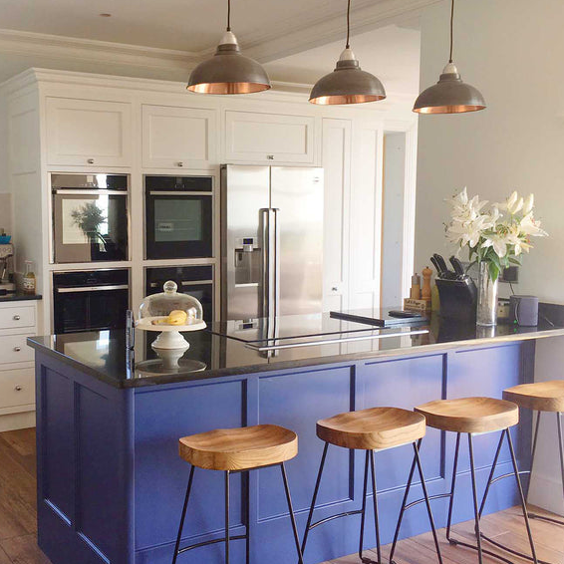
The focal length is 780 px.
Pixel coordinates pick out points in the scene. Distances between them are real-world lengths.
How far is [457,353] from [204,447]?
1.53 meters

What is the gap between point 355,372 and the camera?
3.26 meters

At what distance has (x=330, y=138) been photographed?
20.0 ft

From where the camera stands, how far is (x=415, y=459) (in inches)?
121

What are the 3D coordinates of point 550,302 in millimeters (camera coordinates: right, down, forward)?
(1336, 102, 3870)

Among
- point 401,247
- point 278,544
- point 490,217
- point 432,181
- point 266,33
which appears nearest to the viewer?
point 278,544

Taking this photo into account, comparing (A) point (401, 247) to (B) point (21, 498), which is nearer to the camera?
(B) point (21, 498)

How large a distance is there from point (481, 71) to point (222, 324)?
1918 mm

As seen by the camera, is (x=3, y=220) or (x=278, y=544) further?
(x=3, y=220)

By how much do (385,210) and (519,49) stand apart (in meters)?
3.55

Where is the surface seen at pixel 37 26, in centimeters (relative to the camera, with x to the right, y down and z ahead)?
(-163, -170, 521)

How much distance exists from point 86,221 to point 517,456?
3.06 meters

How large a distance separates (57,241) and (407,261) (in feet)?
11.4

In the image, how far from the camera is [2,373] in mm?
5053

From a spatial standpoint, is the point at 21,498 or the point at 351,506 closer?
the point at 351,506

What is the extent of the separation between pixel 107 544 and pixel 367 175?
420 centimetres

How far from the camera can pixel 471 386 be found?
3.70m

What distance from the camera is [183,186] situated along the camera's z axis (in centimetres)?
549

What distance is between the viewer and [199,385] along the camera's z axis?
9.47 feet

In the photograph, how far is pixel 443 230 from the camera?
4401 mm

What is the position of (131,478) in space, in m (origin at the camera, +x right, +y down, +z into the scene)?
(-0.52, 0.68, 2.71)

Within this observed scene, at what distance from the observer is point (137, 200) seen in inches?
210

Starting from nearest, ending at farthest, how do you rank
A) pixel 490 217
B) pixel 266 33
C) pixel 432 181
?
pixel 490 217 < pixel 432 181 < pixel 266 33
